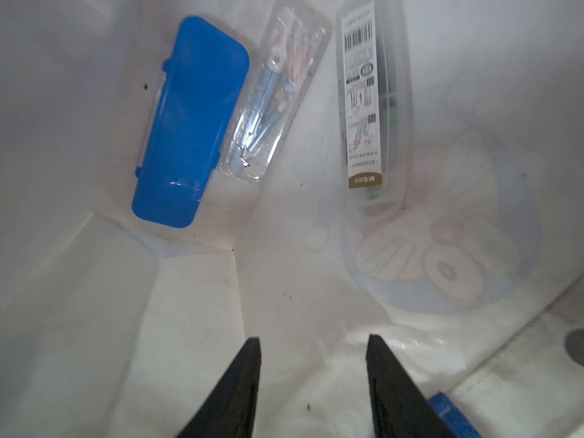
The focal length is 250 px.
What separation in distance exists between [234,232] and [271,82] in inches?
6.03

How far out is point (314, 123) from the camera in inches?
8.52

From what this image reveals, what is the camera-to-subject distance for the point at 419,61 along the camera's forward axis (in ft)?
0.518

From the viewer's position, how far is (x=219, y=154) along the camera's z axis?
250mm

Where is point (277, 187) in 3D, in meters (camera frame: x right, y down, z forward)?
(-0.013, -0.030, 0.247)

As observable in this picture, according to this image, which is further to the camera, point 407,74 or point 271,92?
point 271,92

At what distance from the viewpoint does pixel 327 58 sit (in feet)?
0.662

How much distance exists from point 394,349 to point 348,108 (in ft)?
0.537

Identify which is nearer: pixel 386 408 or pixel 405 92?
pixel 386 408

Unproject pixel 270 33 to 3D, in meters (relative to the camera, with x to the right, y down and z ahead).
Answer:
(-0.018, -0.148, 0.209)

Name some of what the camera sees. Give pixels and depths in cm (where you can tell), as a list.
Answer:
- blue case [187, 121]: 23.0 cm
- canvas bag [69, 303]
- labelled clear case [372, 98]

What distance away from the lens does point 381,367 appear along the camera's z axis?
82 mm

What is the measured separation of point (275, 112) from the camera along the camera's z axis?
0.232 meters

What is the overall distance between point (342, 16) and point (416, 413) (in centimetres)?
23.3

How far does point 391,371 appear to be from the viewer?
0.251 ft

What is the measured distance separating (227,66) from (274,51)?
43mm

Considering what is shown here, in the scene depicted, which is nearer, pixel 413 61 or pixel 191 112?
pixel 413 61

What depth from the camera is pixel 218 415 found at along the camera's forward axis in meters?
0.065
